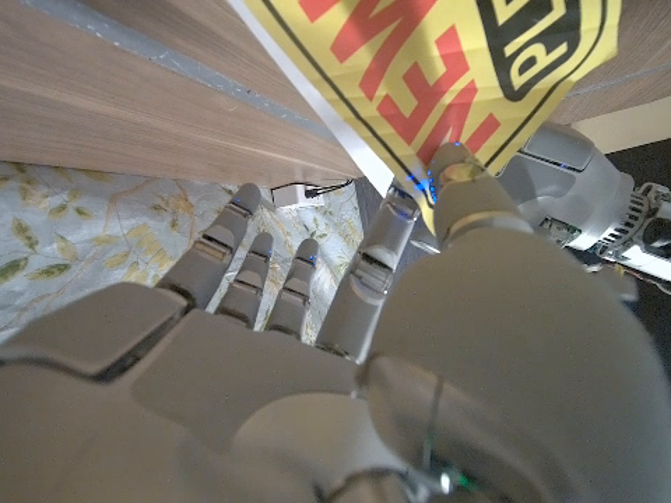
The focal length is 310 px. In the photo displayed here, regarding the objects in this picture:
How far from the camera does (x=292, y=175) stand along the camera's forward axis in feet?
2.174

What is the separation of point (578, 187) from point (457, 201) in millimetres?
231

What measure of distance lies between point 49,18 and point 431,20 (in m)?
0.195

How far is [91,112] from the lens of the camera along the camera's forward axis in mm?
251

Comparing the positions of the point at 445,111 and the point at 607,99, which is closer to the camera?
the point at 445,111

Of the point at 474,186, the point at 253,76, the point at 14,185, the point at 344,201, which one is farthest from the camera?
the point at 344,201

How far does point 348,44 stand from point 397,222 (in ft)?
0.211

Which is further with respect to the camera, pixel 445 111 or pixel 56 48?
pixel 56 48

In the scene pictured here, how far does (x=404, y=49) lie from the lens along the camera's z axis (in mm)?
116

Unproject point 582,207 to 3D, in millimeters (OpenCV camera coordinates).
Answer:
(190, -31, 267)

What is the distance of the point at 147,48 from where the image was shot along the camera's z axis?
0.637ft

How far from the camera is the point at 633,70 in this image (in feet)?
1.429

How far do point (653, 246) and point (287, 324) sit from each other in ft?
0.917

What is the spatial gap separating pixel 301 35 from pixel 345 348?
4.01 inches

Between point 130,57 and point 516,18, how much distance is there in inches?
8.63

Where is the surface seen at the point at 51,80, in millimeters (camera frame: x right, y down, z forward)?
(-199, -111, 200)

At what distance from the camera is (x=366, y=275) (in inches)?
5.04

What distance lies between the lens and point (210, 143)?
37.7cm

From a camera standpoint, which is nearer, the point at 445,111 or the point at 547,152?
the point at 445,111

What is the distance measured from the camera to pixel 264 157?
1.591 feet

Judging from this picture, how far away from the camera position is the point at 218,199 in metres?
0.570

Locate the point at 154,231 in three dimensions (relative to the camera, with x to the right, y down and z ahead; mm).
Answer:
(-260, -27, 420)

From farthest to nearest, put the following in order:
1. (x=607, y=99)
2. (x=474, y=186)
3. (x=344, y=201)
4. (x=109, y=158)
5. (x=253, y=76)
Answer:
(x=344, y=201), (x=607, y=99), (x=109, y=158), (x=253, y=76), (x=474, y=186)
